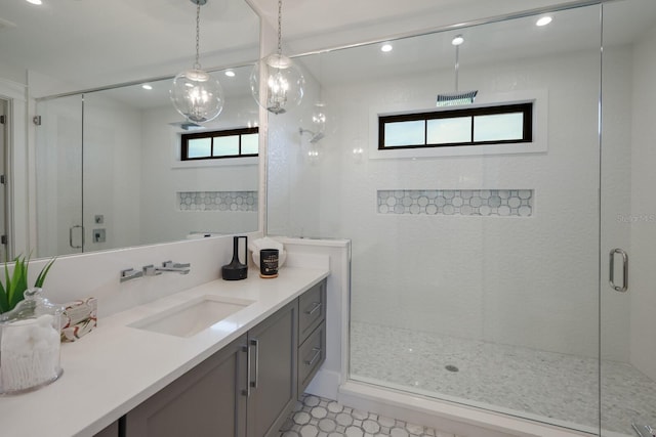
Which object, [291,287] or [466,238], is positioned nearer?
[291,287]

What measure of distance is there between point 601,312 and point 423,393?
56.8 inches

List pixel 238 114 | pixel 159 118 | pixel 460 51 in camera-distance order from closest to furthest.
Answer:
pixel 159 118 → pixel 238 114 → pixel 460 51

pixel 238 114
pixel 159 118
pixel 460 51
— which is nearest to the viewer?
pixel 159 118

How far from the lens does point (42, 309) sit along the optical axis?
2.27ft

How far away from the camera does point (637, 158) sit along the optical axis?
186 centimetres

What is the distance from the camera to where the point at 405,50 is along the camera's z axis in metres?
2.29

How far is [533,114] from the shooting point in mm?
2305

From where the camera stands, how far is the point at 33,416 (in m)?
0.51

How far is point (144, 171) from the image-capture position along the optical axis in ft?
4.06

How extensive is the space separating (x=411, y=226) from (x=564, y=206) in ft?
3.96

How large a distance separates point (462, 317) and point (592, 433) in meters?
1.10

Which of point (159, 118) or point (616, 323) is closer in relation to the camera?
point (159, 118)

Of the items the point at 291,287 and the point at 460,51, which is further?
the point at 460,51

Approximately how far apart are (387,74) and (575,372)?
2849 mm

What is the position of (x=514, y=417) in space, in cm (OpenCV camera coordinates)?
(105, 112, 154)

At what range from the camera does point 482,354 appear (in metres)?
2.26

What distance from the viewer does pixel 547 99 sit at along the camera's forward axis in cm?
224

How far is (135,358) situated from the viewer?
2.41 feet

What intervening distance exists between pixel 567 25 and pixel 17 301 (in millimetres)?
3216

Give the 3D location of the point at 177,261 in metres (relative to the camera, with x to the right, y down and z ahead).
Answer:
(-0.74, 0.21, 1.34)

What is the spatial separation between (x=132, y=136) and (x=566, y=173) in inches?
116

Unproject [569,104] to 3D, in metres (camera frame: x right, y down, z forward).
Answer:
(1.93, -0.91, 2.18)
